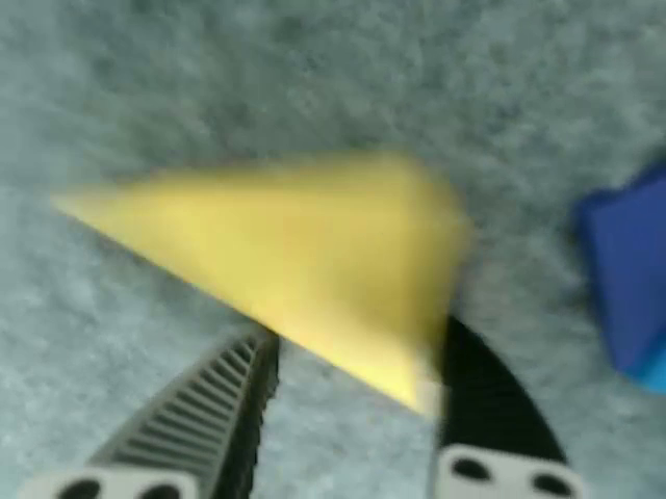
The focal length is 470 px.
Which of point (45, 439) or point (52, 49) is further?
point (45, 439)

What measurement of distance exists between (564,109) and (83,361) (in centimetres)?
12.9

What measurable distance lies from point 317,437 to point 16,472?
88mm

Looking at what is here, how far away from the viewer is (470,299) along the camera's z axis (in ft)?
0.385

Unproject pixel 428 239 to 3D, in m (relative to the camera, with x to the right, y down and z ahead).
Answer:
(0.023, -0.003, 0.113)

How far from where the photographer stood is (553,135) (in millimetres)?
101

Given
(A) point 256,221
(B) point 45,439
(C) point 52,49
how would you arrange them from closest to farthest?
1. (C) point 52,49
2. (A) point 256,221
3. (B) point 45,439

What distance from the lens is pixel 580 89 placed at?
0.323 ft

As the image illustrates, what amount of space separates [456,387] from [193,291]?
0.214ft

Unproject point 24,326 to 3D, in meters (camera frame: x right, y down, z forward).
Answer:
(-0.075, 0.018, 0.114)

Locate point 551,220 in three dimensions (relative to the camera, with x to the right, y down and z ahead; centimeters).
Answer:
(5.1, -0.7, 10.9)

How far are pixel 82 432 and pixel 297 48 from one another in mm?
117

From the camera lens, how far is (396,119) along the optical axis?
9.7 cm

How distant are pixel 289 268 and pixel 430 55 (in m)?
0.056

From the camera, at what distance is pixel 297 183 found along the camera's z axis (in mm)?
105

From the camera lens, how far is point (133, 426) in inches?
3.35

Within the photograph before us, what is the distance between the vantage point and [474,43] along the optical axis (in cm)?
9.2

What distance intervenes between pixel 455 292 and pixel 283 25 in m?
0.072

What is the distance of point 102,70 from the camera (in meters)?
0.091

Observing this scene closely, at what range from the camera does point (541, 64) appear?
9.6 cm

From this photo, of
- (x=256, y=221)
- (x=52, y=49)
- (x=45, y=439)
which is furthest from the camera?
(x=45, y=439)

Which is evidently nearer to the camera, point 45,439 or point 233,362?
point 233,362

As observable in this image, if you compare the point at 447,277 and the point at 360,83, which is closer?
the point at 360,83
